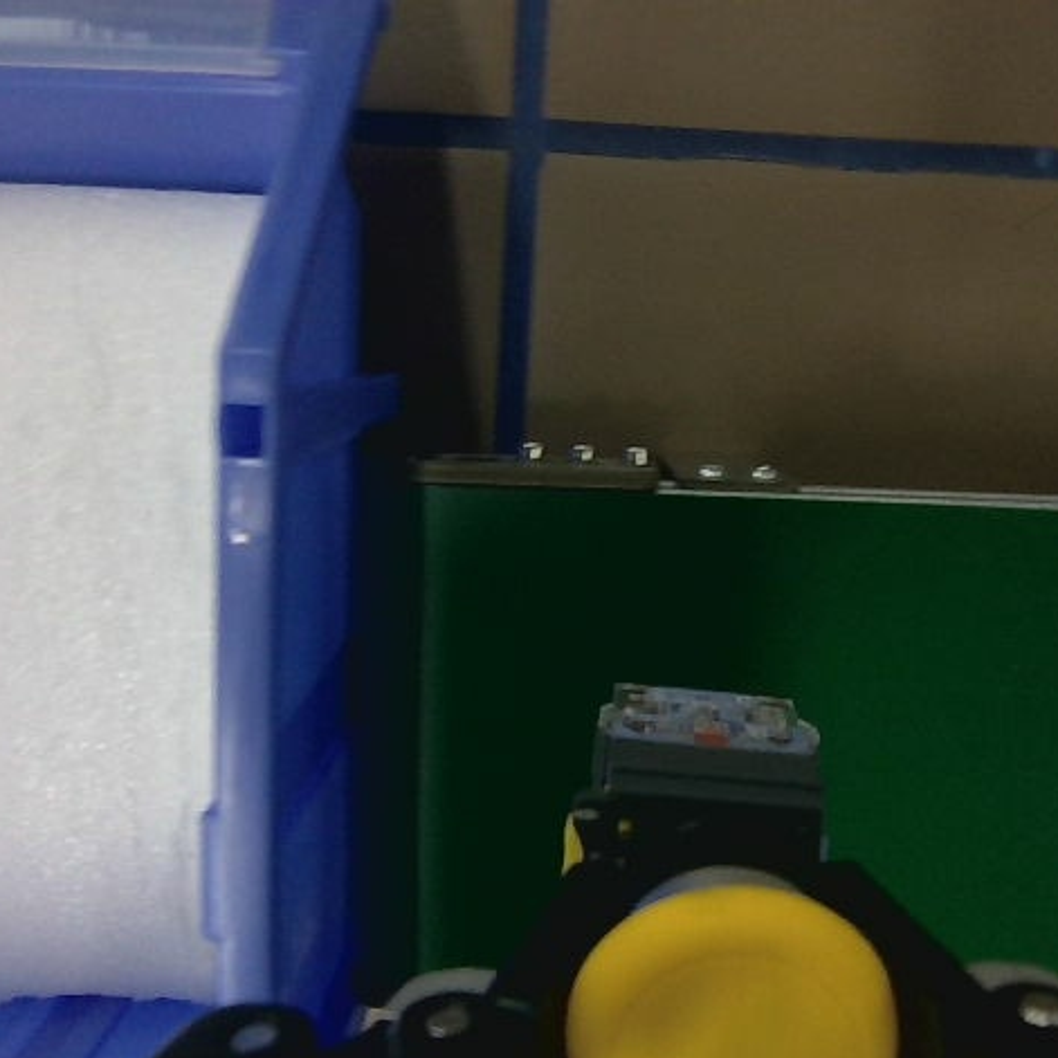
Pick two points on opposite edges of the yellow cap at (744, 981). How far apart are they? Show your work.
Actual span ≈ 3.6 cm
Edge pixels: (576, 981), (888, 981)
Span in pixels = 888 - 576 = 312 px
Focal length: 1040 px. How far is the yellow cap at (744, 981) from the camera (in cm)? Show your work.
Distance from the camera = focal length × actual span / span in pixels = 1040 × 3.6 / 312 = 12.0 cm
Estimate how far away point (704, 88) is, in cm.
32.7
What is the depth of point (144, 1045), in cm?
32.6
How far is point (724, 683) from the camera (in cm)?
29.0
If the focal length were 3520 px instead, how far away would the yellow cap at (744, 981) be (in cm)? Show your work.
Distance from the camera = focal length × actual span / span in pixels = 3520 × 3.6 / 312 = 40.6 cm
